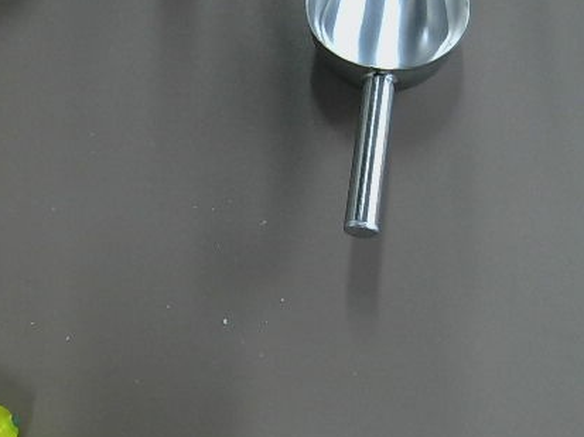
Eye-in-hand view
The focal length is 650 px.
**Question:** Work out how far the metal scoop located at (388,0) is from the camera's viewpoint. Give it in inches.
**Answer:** 16.5 inches

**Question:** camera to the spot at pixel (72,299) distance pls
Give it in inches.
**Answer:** 15.8 inches

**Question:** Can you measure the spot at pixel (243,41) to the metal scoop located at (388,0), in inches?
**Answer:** 3.8 inches

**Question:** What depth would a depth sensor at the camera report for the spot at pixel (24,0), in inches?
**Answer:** 17.6 inches

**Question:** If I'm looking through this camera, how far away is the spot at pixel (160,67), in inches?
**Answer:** 17.0 inches

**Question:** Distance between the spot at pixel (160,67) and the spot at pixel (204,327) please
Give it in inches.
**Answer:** 6.8 inches

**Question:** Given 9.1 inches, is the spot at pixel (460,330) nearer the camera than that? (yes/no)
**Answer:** no

